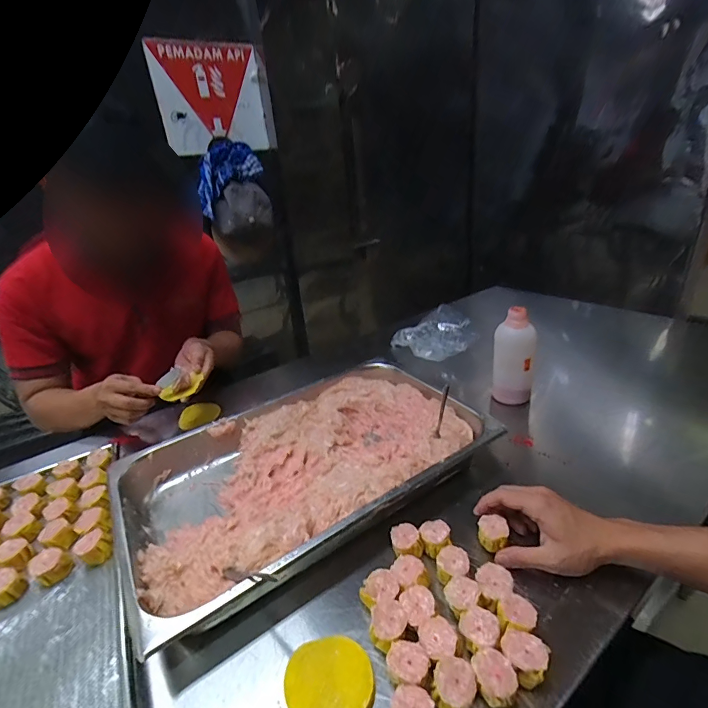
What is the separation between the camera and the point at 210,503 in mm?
596

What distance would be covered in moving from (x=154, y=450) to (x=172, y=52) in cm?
101.4

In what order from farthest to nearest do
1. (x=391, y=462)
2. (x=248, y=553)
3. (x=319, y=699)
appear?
(x=391, y=462)
(x=248, y=553)
(x=319, y=699)

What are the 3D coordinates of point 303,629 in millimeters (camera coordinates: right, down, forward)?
(-54, 298, 426)

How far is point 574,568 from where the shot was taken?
43.0cm

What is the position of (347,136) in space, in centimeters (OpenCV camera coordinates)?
(-2.2, -78.0, 140.8)

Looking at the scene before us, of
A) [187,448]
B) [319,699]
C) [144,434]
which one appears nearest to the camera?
[319,699]

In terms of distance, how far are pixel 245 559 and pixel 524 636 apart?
29.9 cm

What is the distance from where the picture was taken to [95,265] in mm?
865

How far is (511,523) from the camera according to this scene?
19.97 inches

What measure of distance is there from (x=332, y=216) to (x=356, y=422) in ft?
4.025

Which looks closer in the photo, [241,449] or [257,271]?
[241,449]

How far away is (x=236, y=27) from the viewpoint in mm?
1142

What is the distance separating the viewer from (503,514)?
0.506 m

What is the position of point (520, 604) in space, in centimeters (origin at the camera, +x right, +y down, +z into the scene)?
(16.9, 25.4, 39.8)

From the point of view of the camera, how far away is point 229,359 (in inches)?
41.28

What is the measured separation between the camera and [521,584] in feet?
1.473

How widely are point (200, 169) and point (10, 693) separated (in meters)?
1.156

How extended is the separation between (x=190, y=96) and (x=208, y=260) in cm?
49.2

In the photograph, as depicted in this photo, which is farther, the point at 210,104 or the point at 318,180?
the point at 318,180

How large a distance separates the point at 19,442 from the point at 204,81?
1211mm

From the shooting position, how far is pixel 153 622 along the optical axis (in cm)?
38.5

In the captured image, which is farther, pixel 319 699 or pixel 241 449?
pixel 241 449
